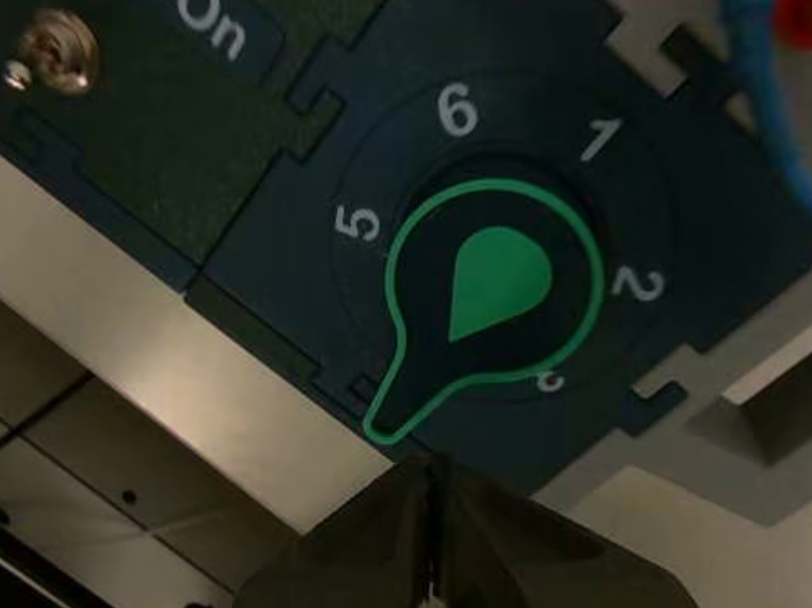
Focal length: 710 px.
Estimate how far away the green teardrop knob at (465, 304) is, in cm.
14.6
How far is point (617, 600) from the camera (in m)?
0.08
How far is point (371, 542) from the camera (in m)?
0.10
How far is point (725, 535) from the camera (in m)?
0.28
